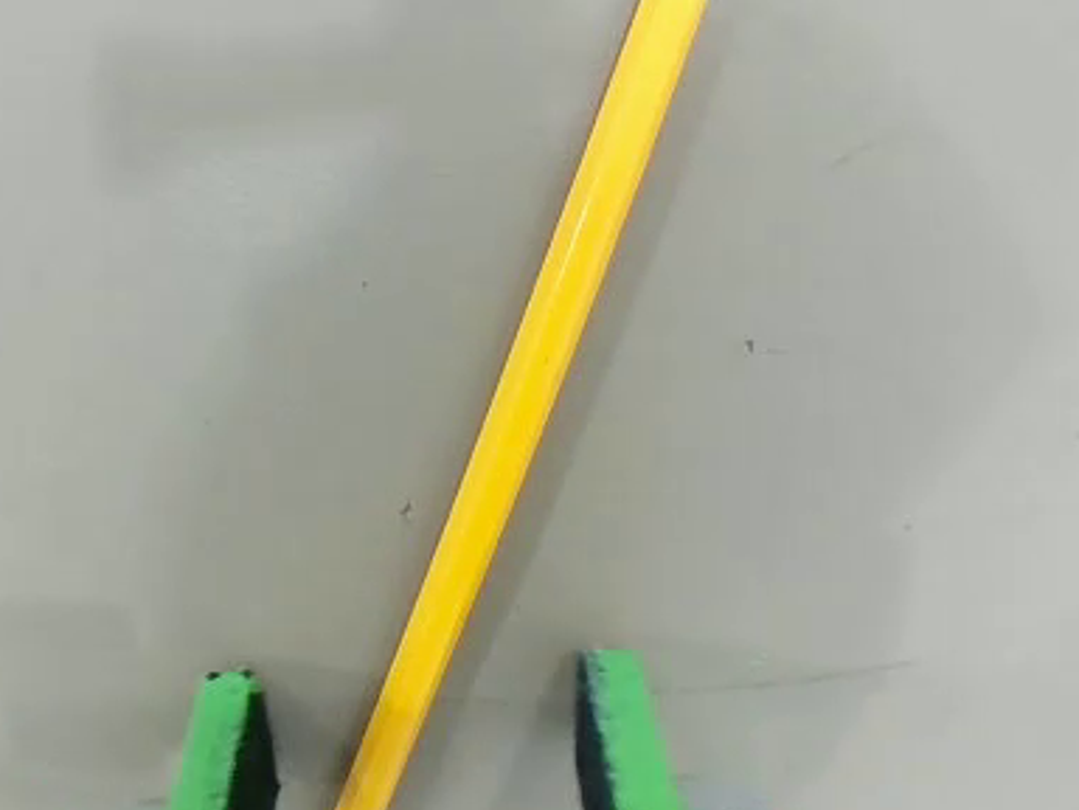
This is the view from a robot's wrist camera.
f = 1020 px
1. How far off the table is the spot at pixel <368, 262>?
0.0 inches.
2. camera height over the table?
5.0 inches.
